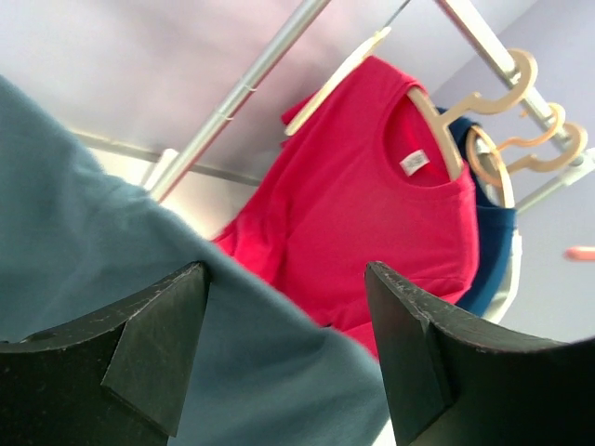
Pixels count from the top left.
(1) Determine the axial distance between the fingertips and the t-shirt seen at x=337, y=206.
A. 21.2 cm B. 44.1 cm C. 30.6 cm D. 14.7 cm
Solution: C.
(2) What lateral offset separates the t-shirt seen at x=337, y=206 from the gripper's fingertips?
A. right by 6.6 cm B. left by 6.6 cm
Solution: A.
(3) Measure the gap from the fingertips to the cloth seen at x=277, y=380.
A. 24.5 cm B. 8.2 cm C. 4.7 cm D. 14.2 cm
Solution: C.
